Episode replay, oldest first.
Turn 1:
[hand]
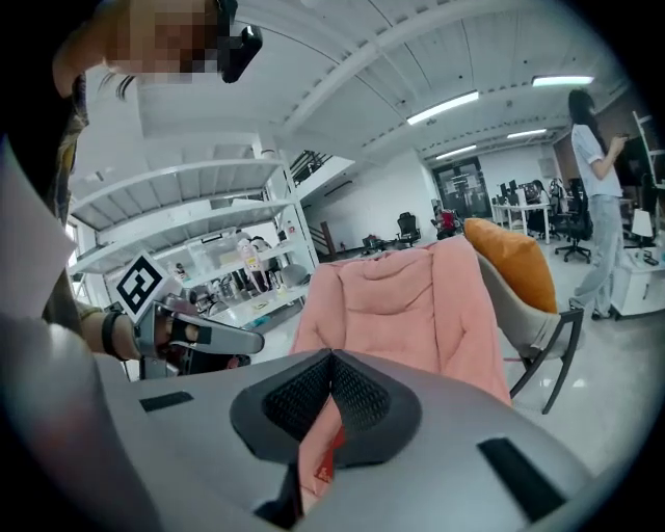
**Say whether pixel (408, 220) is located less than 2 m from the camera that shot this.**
no

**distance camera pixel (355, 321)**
About 0.60 m.

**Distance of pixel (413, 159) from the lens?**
Estimated at 3.40 m.

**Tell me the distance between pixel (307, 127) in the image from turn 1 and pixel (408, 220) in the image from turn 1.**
3.30 m or so.

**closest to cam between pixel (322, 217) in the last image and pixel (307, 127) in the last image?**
Pixel (307, 127) in the last image is closest.

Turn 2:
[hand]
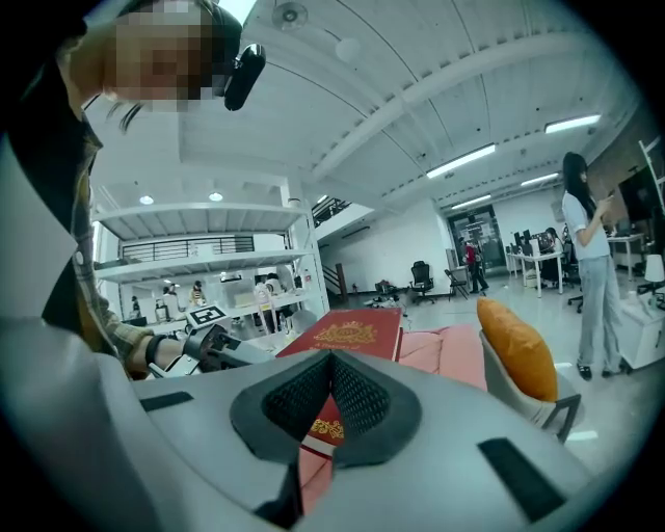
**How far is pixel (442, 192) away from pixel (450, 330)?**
About 4.75 m.

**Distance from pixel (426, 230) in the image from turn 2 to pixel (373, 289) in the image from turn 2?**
They're about 2.48 m apart.

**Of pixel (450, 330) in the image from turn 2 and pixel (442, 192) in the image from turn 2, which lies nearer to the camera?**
Pixel (450, 330) in the image from turn 2, by the look of it.

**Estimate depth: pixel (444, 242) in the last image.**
Its depth is about 3.69 m.

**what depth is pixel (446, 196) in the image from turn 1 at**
Depth: 4.42 m.

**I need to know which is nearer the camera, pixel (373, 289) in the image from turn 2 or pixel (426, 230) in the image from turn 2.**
Pixel (426, 230) in the image from turn 2 is in front.

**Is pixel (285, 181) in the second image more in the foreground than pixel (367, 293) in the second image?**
yes

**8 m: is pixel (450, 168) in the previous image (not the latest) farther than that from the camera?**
no

